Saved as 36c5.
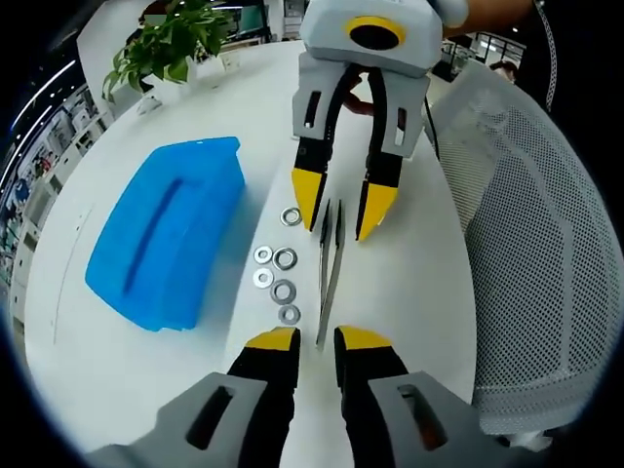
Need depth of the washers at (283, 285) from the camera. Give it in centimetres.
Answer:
about 14.8 centimeters
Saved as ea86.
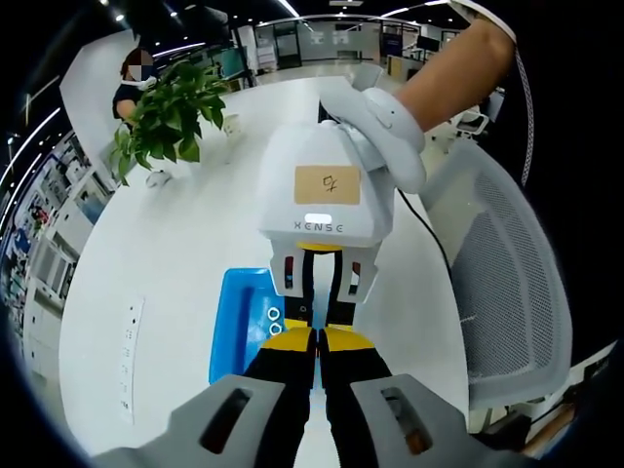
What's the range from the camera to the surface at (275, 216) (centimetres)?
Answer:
about 8.3 centimeters
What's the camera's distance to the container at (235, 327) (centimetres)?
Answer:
about 25.9 centimeters
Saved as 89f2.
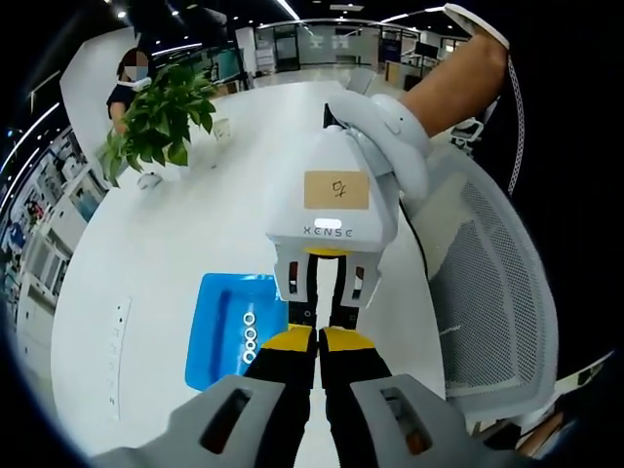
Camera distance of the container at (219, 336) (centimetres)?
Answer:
about 25.5 centimeters
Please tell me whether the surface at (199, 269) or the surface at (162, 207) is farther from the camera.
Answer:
the surface at (162, 207)
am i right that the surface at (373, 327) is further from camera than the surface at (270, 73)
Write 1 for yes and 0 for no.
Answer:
0
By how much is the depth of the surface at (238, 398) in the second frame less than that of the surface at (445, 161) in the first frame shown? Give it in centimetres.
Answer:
21.8 centimeters
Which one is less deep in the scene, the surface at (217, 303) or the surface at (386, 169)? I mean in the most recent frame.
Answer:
the surface at (386, 169)
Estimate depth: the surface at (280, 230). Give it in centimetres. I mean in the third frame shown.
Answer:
about 8.4 centimeters
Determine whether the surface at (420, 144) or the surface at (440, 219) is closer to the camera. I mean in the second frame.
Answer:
the surface at (420, 144)
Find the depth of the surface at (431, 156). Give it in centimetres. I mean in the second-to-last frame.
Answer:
about 170.2 centimeters
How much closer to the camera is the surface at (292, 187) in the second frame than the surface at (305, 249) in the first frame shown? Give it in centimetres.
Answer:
8.3 centimeters
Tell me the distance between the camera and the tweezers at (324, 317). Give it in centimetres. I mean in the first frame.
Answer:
about 13.6 centimeters
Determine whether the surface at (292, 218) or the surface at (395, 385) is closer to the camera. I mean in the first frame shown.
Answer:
the surface at (395, 385)
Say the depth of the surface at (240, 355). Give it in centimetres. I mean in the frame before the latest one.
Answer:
about 23.9 centimeters
